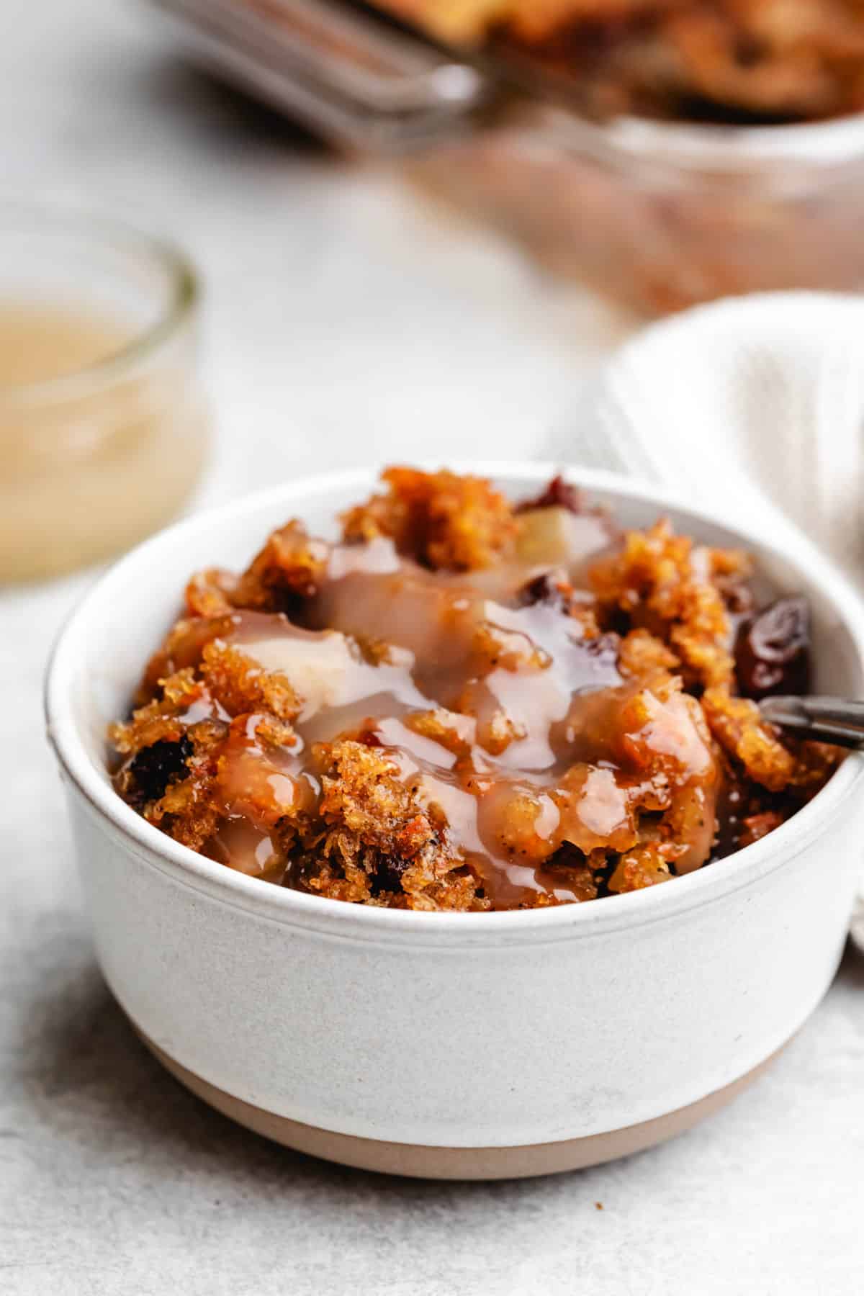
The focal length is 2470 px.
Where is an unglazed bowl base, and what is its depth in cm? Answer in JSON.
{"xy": [453, 1158], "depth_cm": 31.9}
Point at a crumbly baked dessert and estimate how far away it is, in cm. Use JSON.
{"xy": [473, 706], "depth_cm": 32.4}
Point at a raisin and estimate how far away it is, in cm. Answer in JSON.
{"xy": [775, 649], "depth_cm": 35.1}
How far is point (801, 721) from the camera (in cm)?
33.3
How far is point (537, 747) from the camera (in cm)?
32.3
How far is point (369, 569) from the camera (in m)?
0.348
